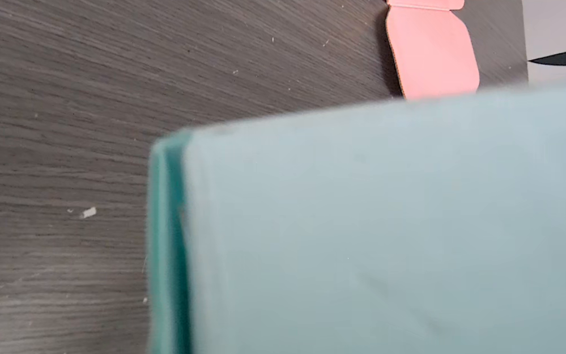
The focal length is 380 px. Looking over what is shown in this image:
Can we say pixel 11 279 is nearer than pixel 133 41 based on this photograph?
Yes

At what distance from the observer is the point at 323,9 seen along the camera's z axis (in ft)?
0.952

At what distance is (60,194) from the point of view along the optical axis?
14.4cm

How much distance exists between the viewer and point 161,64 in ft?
0.599

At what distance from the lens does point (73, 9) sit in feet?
0.490

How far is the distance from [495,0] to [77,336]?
674 millimetres

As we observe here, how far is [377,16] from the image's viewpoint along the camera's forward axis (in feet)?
1.148

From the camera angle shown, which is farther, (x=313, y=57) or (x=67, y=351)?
(x=313, y=57)

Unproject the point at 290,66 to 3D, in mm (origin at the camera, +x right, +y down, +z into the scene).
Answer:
(4, -70, 258)

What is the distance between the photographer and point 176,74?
19.0 cm

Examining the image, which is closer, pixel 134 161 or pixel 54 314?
pixel 54 314

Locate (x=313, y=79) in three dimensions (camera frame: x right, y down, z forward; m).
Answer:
(0.020, -0.065, 0.276)

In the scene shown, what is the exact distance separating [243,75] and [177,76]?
4.8 centimetres

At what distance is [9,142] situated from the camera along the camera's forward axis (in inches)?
5.10

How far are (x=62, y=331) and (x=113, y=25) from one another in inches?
5.04

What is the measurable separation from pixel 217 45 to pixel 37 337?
0.527 ft

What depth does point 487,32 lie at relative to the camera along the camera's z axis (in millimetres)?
568

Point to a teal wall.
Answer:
(439, 290)
